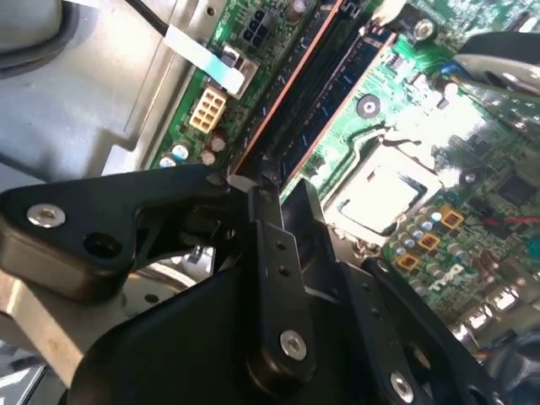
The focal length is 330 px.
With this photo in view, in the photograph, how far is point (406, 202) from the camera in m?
0.189

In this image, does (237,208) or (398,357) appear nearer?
(398,357)

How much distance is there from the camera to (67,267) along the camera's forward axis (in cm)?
6.2

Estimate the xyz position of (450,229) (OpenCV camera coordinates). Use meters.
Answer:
(0.111, 0.017, 0.203)

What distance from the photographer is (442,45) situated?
0.499 ft

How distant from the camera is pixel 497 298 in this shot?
0.758 feet

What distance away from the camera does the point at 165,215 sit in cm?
9.0

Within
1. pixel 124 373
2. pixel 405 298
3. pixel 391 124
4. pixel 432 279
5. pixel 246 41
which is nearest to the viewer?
pixel 124 373

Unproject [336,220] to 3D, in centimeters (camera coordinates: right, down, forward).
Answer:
(3.9, 1.1, 19.4)

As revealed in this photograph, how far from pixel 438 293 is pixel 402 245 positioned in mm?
60

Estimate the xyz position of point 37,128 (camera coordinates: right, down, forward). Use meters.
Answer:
(-0.128, -0.041, 0.183)

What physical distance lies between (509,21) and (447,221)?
0.340 ft

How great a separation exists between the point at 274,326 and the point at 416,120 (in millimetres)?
144

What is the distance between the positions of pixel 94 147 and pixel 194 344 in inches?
6.45

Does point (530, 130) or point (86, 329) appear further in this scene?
point (530, 130)

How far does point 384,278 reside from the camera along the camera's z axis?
10.8cm

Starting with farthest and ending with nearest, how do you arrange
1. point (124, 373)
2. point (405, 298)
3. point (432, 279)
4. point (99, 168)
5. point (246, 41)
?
point (432, 279) > point (99, 168) > point (246, 41) > point (405, 298) > point (124, 373)

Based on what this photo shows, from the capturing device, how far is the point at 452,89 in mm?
151

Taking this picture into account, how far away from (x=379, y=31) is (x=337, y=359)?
0.379 feet

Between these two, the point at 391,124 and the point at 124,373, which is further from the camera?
the point at 391,124

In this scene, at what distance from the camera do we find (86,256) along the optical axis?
0.063 m

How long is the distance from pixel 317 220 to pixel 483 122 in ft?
0.368

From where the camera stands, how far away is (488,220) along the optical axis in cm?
20.3
